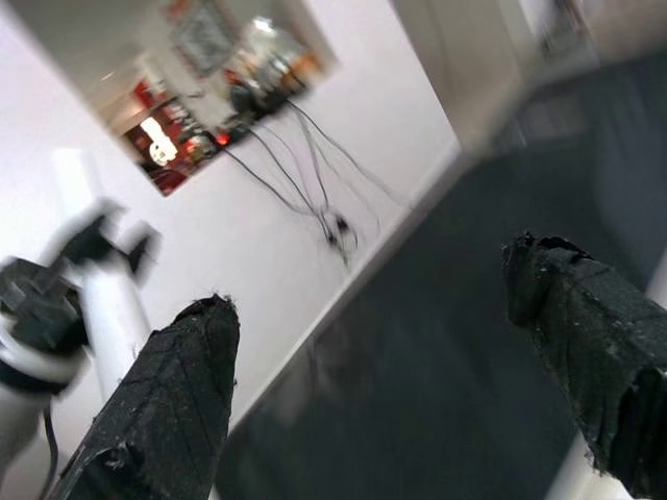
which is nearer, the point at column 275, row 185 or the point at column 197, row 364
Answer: point at column 197, row 364
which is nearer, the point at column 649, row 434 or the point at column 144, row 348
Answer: point at column 649, row 434
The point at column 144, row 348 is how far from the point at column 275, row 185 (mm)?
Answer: 916
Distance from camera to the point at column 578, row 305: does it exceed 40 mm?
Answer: Yes.
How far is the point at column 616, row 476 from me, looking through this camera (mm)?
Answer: 70
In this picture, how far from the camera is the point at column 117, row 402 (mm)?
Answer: 69
